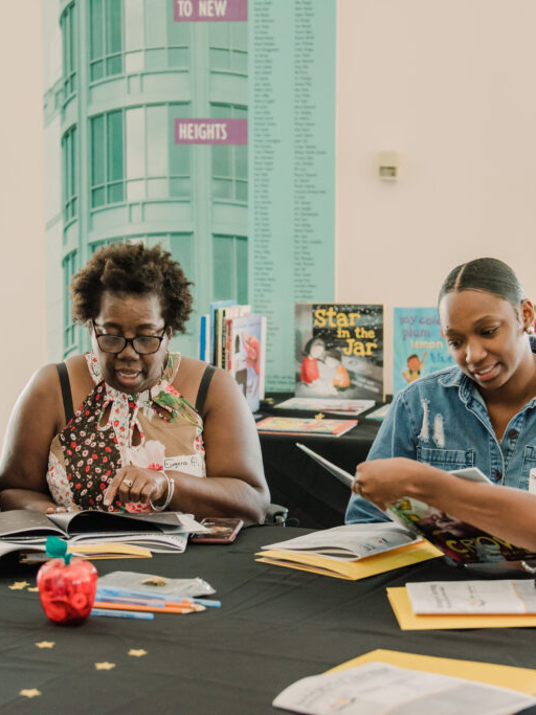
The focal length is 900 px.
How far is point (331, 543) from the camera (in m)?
1.845
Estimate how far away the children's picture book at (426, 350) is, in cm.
353.9
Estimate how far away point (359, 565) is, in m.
1.767
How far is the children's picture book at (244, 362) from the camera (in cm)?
361.3
